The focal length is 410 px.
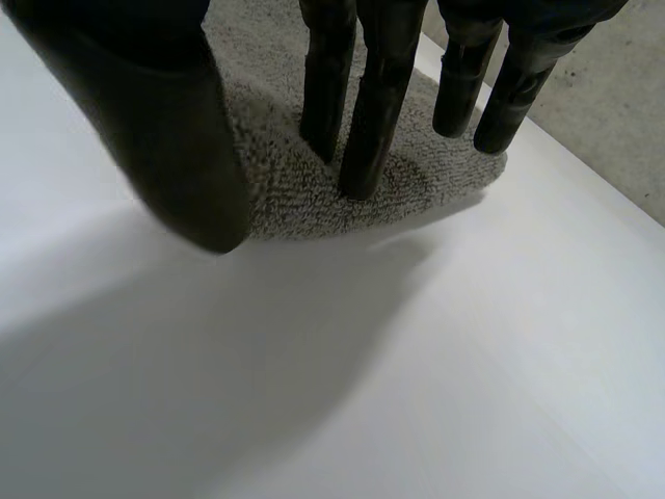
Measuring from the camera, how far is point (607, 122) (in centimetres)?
56.1

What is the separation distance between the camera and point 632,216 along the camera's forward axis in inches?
19.78

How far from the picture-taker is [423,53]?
0.583 metres

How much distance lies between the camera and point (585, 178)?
529 mm

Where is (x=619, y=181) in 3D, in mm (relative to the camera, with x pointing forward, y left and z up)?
(574, -412, 92)

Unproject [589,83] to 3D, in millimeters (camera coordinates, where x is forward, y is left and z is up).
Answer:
(560, -360, 224)

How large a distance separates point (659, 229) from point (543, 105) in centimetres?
22.8

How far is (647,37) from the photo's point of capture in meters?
0.512

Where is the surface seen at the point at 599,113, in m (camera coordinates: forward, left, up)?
(0.564, -0.376, 0.184)

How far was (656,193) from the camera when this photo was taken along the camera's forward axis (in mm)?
554

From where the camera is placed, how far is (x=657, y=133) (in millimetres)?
535

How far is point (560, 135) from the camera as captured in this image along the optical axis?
0.599 metres

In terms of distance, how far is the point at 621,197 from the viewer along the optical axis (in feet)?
1.823
